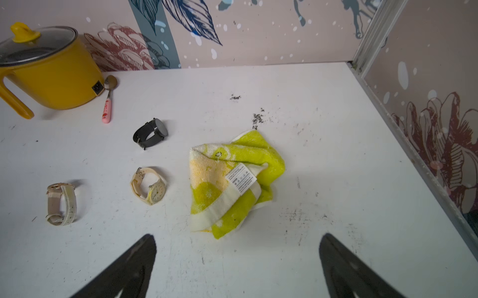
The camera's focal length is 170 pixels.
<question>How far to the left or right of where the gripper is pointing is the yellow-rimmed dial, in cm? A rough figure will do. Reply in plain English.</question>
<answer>From here, 14 centimeters to the left.</answer>
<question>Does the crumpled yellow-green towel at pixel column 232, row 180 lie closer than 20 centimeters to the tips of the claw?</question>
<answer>yep</answer>
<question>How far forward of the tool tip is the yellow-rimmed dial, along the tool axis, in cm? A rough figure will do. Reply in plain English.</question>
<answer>Something like 15 centimeters.</answer>
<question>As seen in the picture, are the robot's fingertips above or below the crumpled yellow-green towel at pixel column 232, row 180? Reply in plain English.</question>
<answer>The robot's fingertips appear below the crumpled yellow-green towel at pixel column 232, row 180 in the picture.</answer>
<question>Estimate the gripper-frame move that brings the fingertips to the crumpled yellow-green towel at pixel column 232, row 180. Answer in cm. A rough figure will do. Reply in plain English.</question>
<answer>The gripper should go 1 centimeter to the left, 5 centimeters down and 12 centimeters forward.</answer>
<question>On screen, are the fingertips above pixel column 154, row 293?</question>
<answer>Yep.</answer>
